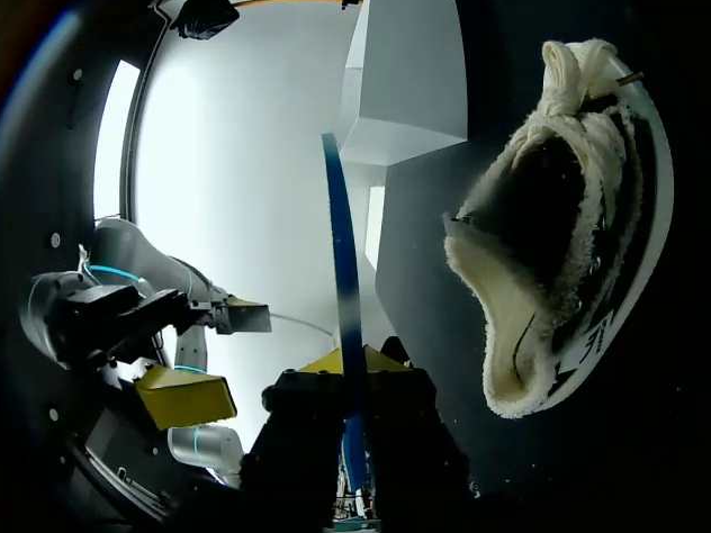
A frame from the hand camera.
**Question:** For this image, determine the depth of the point at (423, 264).
A: 10.4 in B: 15.4 in
**Answer:** B

**Question:** Which of the point at (253, 361) and the point at (333, 181) is at the greater distance from the camera?
A: the point at (333, 181) B: the point at (253, 361)
**Answer:** B

**Question:** Is the point at (541, 135) more in the foreground than the point at (245, 285)?
A: Yes B: No
**Answer:** A

